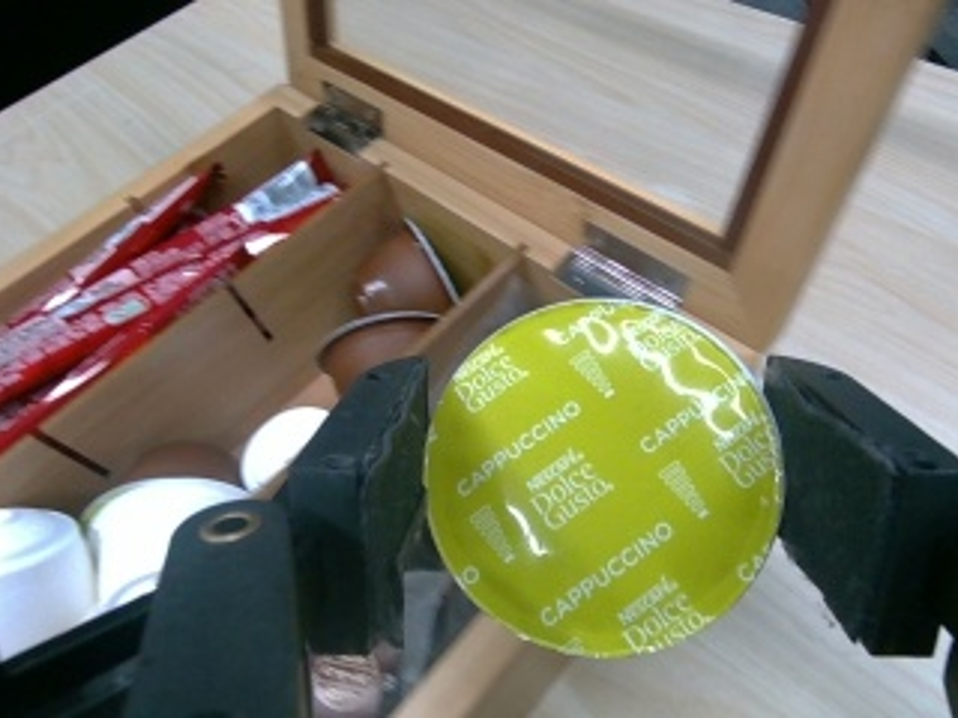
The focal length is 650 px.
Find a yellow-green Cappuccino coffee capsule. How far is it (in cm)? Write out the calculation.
Position in the image: (603, 459)
Opposite edges: (426, 478), (782, 478)
Size in the image = 782 - 426 = 356 px
Actual size ~ 4.6 cm
Distance = focal length * actual size / size in the image = 650 * 4.6 / 356 = 8.4 cm
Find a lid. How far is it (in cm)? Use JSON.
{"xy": [690, 112], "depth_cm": 35.1}
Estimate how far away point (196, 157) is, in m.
0.253
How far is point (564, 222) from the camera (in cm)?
20.8
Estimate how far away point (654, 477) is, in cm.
8.2
